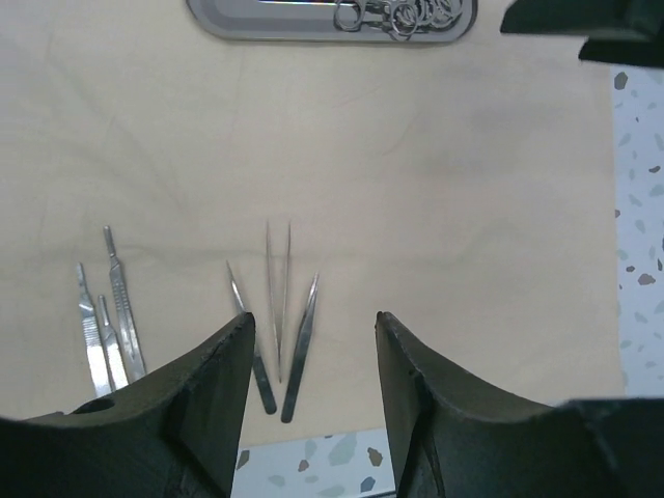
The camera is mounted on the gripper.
estimated depth of the point at (562,186):
384 millimeters
estimated depth of the point at (82,371):
306 millimeters
estimated depth of the point at (558,117):
382 millimeters
estimated depth of the point at (338,255):
342 millimeters
estimated depth of the point at (324,38):
336 millimeters
estimated depth of the point at (380,443):
356 millimeters
